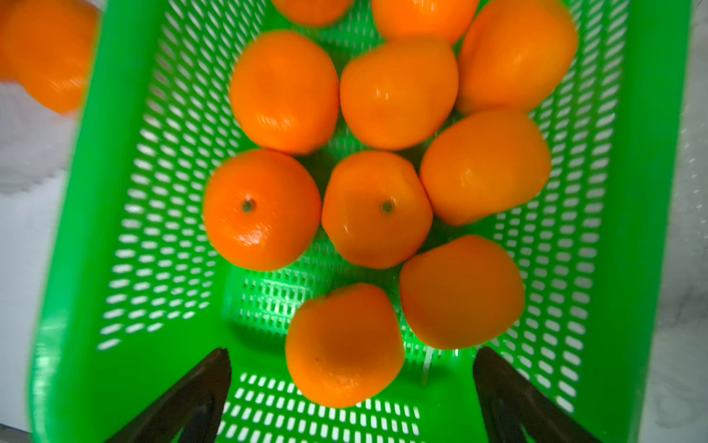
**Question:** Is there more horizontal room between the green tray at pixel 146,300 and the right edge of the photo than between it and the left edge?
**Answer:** Yes

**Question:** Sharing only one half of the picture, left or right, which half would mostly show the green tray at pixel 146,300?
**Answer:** Left

